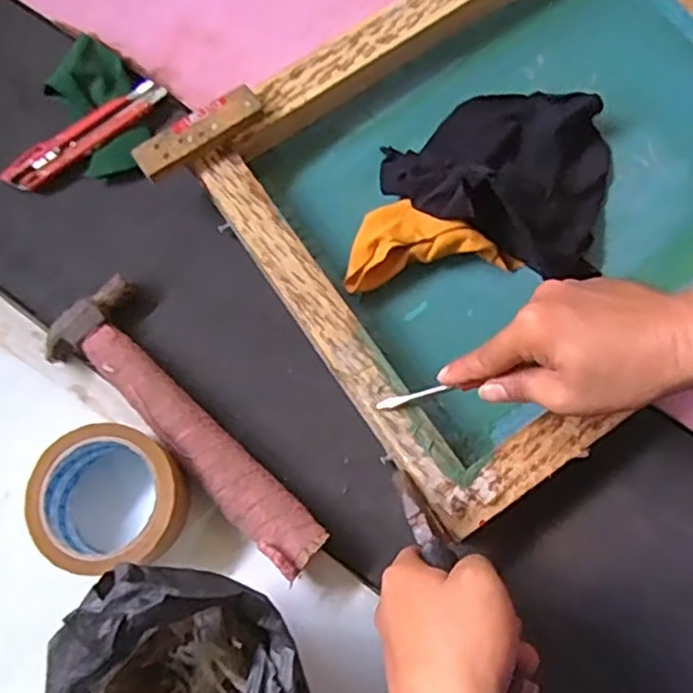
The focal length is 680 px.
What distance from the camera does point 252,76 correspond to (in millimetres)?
605

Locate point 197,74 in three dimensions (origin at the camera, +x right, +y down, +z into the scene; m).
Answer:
(-0.132, -0.241, 0.603)

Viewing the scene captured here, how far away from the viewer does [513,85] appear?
0.58m

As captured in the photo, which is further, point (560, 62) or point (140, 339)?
point (560, 62)

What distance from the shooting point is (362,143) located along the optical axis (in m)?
0.57

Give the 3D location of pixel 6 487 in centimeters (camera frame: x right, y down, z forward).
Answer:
(-25.3, 10.5, 50.9)

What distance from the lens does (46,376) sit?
1.726 ft

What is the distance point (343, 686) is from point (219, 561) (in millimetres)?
122

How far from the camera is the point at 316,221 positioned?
22.05 inches

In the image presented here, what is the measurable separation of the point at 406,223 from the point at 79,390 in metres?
0.28

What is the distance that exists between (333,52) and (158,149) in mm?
166

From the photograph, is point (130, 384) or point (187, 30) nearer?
point (130, 384)

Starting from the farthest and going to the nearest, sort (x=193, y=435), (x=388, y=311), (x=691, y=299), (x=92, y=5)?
(x=92, y=5)
(x=388, y=311)
(x=193, y=435)
(x=691, y=299)

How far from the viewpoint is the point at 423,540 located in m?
0.43

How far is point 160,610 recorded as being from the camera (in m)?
0.35

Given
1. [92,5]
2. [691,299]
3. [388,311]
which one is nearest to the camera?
[691,299]

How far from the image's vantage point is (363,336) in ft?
1.64

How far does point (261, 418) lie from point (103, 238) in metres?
0.20

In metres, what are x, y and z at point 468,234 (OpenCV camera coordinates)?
(0.093, -0.085, 0.517)

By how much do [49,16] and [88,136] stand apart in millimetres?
142

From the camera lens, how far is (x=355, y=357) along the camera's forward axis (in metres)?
0.49

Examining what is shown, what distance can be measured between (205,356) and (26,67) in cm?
30.8

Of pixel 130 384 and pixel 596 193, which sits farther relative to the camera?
pixel 596 193
